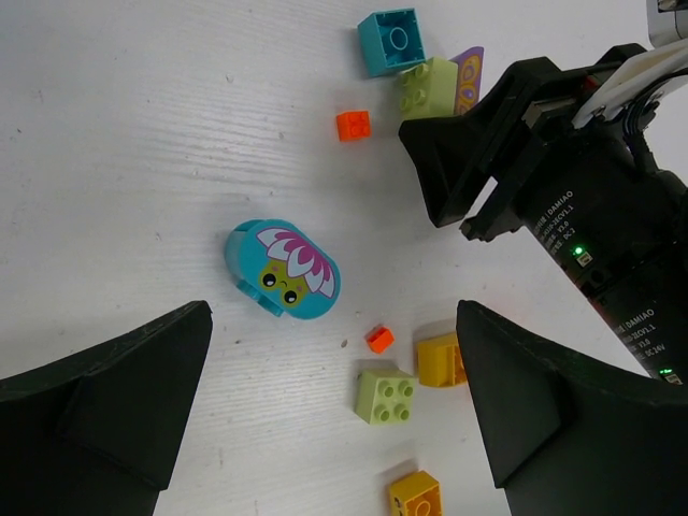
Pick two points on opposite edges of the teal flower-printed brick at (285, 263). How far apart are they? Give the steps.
Real span ≈ 4.3 cm
Endpoints: (256, 300), (307, 237)
Span in the image = √((307 - 256)² + (300 - 237)²) = 81 px
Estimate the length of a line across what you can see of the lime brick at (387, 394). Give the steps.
Real span ≈ 3.9 cm
Endpoints: (355, 392), (413, 396)
Span in the image = √((413 - 355)² + (396 - 392)²) = 58 px
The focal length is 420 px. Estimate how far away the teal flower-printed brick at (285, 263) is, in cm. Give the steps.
Distance = focal length × real span / span in the image = 420 × 4.3 / 81 = 22.3 cm
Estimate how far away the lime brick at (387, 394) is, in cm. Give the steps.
Distance = focal length × real span / span in the image = 420 × 3.9 / 58 = 28.2 cm
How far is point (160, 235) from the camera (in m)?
0.22
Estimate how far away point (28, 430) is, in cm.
6.7
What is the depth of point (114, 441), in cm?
9.1
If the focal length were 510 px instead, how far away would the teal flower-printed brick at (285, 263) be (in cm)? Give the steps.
Distance = focal length × real span / span in the image = 510 × 4.3 / 81 = 27.1 cm
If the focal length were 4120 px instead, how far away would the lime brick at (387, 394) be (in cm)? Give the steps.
Distance = focal length × real span / span in the image = 4120 × 3.9 / 58 = 277.0 cm
